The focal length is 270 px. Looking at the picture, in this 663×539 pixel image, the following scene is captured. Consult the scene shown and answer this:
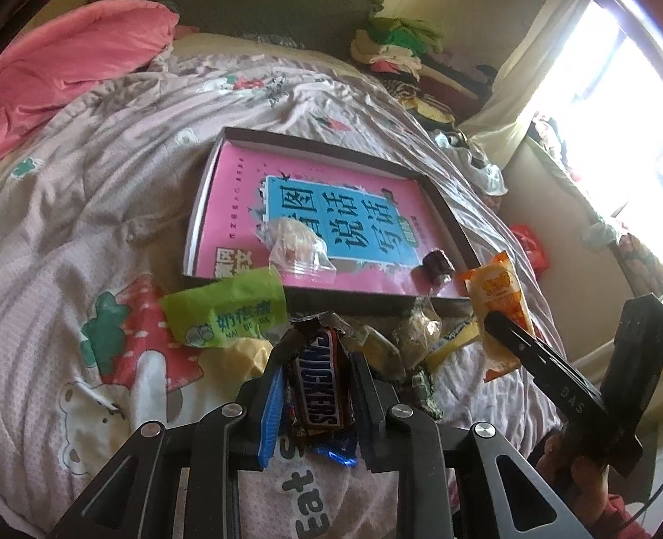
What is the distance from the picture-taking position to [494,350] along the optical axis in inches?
7.09

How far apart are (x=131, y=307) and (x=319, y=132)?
1.342 ft

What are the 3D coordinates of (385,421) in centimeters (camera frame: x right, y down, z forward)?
(1.6, 4.4, 7.1)

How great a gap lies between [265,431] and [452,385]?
0.211 meters

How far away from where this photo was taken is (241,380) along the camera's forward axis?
14.7 cm

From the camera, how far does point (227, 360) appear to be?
0.152 meters

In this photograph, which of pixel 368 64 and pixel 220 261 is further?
pixel 368 64

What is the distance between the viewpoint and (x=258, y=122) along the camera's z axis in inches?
15.14

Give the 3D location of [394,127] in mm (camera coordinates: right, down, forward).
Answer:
(161, -362, 619)

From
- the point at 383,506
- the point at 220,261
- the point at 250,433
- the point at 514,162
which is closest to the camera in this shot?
the point at 250,433

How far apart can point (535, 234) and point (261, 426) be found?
1.801m

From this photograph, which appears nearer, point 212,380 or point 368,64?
point 212,380

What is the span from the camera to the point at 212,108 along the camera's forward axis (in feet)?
1.174

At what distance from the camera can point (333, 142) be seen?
430mm

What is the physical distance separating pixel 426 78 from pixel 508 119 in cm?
56.8

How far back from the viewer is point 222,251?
8.30 inches

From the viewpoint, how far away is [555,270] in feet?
3.911

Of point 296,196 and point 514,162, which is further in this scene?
point 514,162

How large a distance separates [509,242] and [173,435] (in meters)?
0.544

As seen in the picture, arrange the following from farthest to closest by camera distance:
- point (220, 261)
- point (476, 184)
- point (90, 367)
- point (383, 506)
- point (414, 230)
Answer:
point (476, 184) > point (414, 230) > point (220, 261) > point (383, 506) > point (90, 367)

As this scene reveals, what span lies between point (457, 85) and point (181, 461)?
2027 mm

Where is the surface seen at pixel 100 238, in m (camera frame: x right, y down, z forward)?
(-0.190, -0.030, 0.167)

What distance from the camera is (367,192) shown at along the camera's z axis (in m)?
0.345
